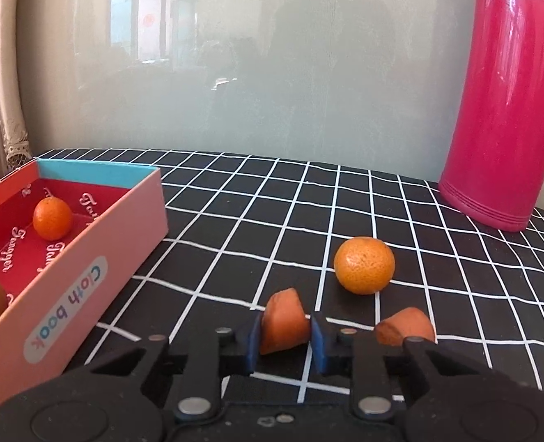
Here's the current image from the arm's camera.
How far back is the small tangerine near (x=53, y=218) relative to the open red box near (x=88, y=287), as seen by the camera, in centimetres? About 6.1 cm
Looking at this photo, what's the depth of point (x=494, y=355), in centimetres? About 14.4 cm
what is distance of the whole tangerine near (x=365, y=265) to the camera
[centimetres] About 17.6 cm
